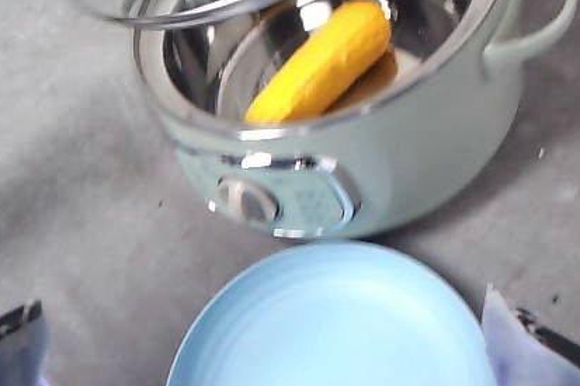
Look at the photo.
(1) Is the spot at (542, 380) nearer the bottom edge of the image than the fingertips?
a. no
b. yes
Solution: b. yes
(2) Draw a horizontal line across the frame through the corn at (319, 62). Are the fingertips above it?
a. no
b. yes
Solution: a. no
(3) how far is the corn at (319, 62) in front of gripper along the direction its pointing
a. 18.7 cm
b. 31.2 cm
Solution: b. 31.2 cm
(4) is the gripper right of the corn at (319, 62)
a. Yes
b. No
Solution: b. No
